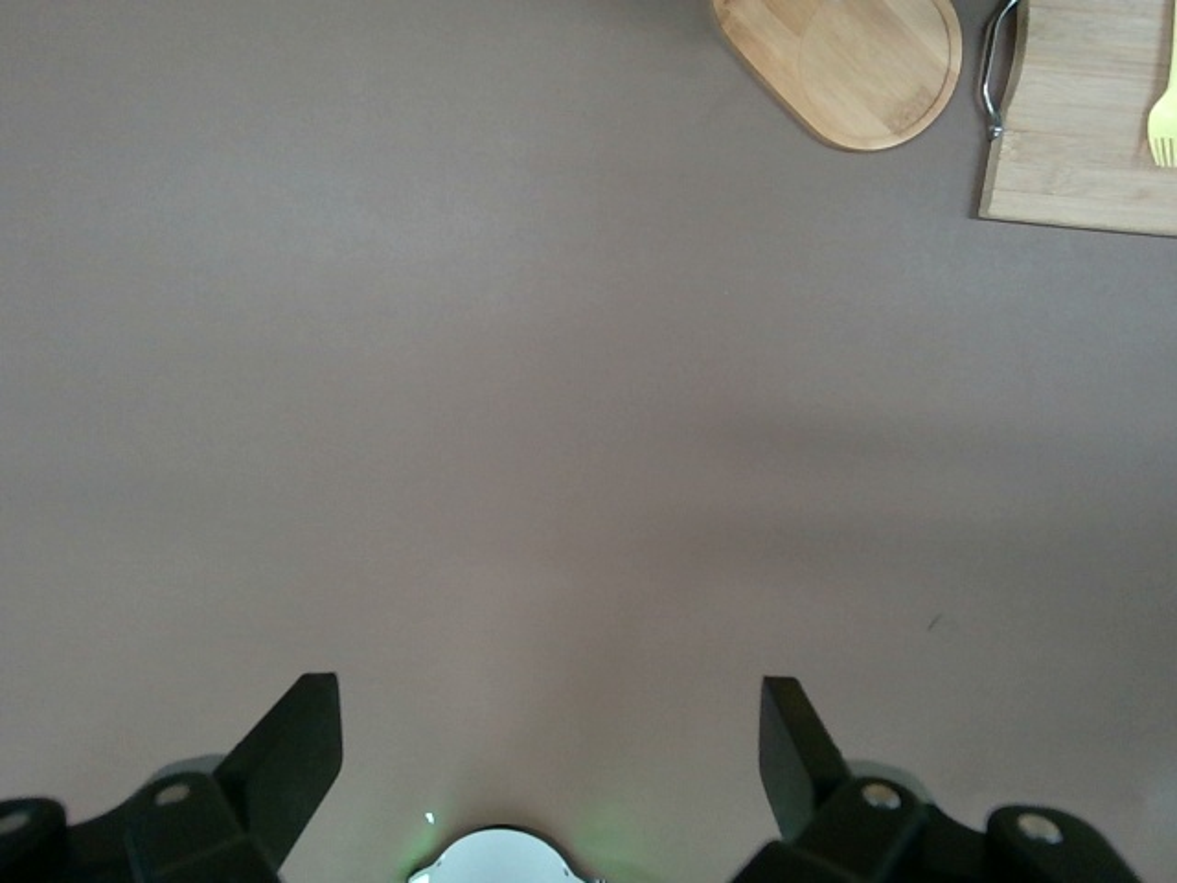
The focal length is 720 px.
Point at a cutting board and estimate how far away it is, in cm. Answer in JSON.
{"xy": [865, 68], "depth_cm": 55.9}
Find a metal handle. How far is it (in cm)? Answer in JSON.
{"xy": [999, 129], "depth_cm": 56.2}
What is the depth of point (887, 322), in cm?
60.6
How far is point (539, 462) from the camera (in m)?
0.632
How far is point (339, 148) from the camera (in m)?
0.583
